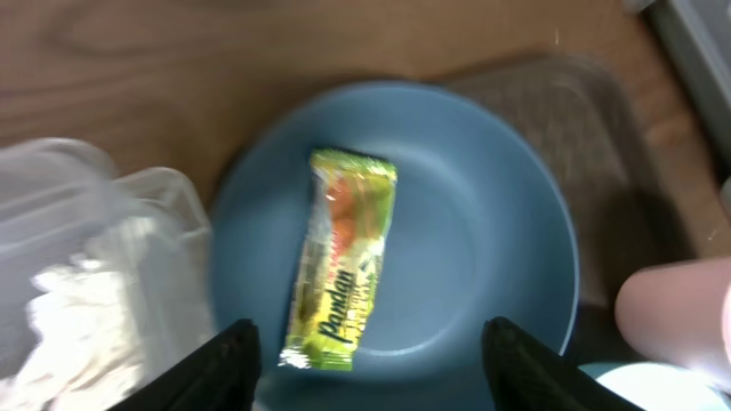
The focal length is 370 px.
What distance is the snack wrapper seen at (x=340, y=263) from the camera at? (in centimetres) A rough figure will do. It's about 22 centimetres away.
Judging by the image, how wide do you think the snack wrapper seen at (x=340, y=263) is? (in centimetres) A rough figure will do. Best guess: 5 centimetres.
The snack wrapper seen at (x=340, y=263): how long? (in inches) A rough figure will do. It comes to about 5 inches.
